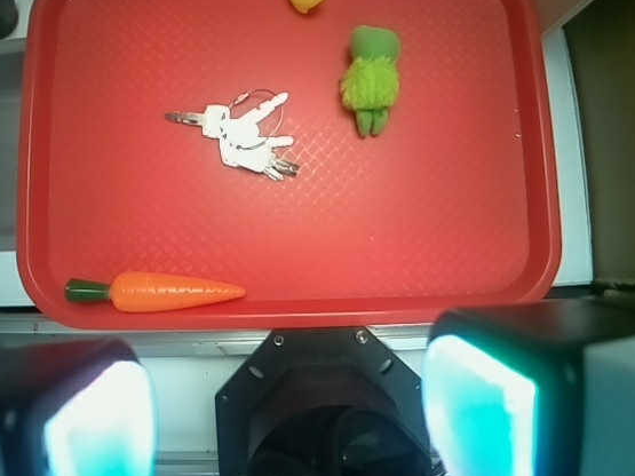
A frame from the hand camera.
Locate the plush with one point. [370, 79]
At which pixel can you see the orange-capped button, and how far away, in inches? I can't answer that: there isn't an orange-capped button in the photo.
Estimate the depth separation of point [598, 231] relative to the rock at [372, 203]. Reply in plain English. I can't tell, because I don't see any rock.
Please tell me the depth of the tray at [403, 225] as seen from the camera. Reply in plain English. Somewhere near 11.7 in.
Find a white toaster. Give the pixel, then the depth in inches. There isn't a white toaster in this view.
